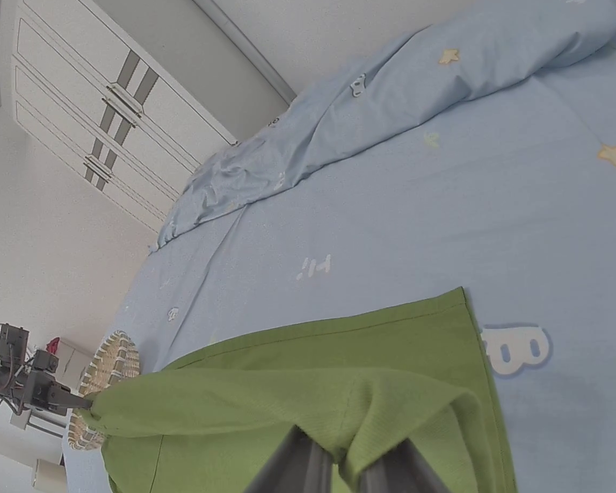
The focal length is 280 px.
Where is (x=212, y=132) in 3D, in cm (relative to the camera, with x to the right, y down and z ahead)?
(-46.1, -54.3, 126.3)

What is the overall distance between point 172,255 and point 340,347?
2.724 ft

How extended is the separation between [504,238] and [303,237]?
0.860 ft

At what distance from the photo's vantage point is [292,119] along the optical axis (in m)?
0.65

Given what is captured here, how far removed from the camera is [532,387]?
4.78 inches

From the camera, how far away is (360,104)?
17.51 inches

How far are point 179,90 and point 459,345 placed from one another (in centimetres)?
138.1

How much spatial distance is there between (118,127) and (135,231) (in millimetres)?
1241

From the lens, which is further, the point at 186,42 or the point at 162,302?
the point at 186,42

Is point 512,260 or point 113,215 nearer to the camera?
point 512,260

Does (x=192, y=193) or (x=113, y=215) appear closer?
(x=192, y=193)

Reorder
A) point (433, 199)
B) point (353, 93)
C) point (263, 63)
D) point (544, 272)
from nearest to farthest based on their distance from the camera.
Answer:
point (544, 272) → point (433, 199) → point (353, 93) → point (263, 63)

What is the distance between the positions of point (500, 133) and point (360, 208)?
0.19 meters

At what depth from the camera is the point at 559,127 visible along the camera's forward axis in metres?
0.21

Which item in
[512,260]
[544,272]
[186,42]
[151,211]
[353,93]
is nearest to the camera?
[544,272]

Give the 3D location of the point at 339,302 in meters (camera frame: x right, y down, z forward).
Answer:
(0.031, 0.056, 0.273)

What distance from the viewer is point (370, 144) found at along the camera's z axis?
0.43 metres

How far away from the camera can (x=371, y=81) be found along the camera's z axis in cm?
46.3

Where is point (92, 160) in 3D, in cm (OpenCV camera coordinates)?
(-158.2, -63.6, 172.7)

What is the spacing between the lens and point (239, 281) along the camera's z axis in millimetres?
445

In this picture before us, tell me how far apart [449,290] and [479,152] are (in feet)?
0.56

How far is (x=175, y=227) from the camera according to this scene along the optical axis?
0.98 m

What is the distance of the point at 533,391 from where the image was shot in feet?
0.39
